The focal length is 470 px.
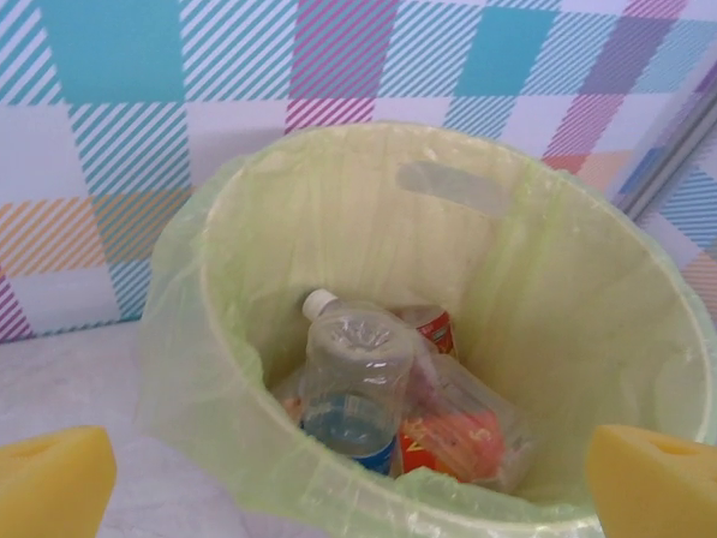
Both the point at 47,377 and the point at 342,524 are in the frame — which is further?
the point at 47,377

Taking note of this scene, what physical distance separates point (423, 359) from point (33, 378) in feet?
1.26

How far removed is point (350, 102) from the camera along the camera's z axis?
17.47 inches

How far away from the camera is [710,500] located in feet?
0.21

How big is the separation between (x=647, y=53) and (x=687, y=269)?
35.7cm

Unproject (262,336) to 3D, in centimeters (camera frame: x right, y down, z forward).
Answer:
(-8.0, 5.6, 38.8)

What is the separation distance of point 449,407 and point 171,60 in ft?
1.09

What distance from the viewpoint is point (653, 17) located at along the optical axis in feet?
1.68

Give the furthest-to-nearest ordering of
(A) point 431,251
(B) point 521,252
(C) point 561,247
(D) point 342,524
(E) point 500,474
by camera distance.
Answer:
(A) point 431,251, (B) point 521,252, (C) point 561,247, (E) point 500,474, (D) point 342,524

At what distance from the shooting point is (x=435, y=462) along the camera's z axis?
33.0cm

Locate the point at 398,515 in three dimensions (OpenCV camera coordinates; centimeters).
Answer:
(1.3, 8.2, 15.5)

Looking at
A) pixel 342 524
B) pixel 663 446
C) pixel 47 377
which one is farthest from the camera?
pixel 47 377

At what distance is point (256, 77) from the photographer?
0.39m

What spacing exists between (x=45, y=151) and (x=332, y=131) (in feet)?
0.78

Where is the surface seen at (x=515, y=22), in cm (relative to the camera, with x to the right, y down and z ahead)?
(14.9, -23.4, 44.9)

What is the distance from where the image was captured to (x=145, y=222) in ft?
1.48

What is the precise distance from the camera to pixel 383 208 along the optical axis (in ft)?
1.23

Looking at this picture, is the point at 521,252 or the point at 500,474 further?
the point at 521,252

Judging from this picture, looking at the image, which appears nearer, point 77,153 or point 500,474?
point 500,474

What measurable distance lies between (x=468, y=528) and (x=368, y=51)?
0.38 metres

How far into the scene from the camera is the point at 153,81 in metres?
0.36

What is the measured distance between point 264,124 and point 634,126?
515 mm

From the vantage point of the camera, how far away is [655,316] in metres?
0.27
